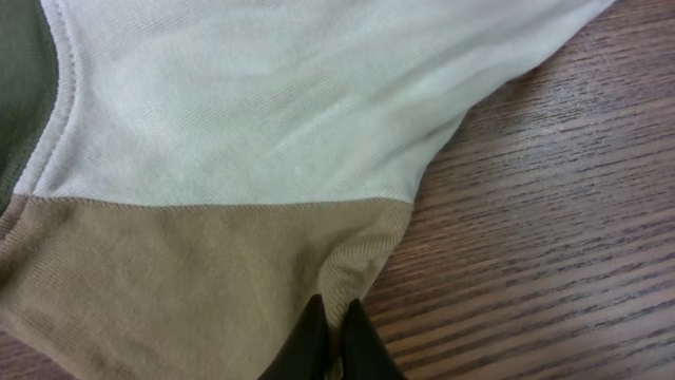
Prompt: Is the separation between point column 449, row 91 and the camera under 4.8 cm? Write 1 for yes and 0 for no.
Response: 0

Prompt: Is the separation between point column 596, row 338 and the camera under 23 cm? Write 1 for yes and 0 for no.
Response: 1

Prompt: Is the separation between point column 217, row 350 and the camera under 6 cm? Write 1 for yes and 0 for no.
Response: 0

